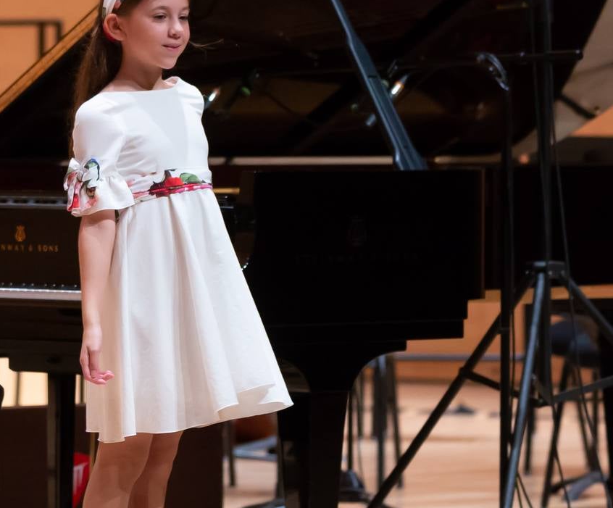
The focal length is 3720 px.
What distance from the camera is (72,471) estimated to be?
7.88 metres

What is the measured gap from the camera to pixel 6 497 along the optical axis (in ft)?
28.1

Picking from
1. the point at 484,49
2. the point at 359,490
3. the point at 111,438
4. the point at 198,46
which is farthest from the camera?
the point at 359,490

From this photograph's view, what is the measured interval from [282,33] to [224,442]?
13.5 feet

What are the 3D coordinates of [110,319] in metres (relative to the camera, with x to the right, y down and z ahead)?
(-0.33, 0.11, 6.33)

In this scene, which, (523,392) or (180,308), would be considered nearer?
(180,308)

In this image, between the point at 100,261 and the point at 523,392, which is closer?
the point at 100,261

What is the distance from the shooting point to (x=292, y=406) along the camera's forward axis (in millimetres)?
7074

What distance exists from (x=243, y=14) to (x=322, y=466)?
1.51 metres

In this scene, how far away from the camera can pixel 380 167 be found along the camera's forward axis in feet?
29.9

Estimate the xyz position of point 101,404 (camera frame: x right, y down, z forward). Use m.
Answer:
(-0.35, 0.26, 6.34)

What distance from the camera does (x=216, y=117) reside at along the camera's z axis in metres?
9.01

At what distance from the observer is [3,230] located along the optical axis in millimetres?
7682

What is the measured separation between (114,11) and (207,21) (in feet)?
5.99

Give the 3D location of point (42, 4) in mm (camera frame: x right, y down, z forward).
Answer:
(-1540, -1454, 21663)

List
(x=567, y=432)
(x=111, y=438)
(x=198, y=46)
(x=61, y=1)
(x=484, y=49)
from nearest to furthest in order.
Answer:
(x=111, y=438) < (x=198, y=46) < (x=484, y=49) < (x=567, y=432) < (x=61, y=1)

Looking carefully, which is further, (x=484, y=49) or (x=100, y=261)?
(x=484, y=49)

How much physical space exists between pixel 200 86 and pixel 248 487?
382 cm

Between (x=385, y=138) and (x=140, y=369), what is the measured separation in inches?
62.3

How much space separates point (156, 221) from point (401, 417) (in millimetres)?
10633

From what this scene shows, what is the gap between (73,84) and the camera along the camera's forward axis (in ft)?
25.8

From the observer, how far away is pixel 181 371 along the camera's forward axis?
6358 mm

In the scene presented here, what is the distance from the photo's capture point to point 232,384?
6356mm
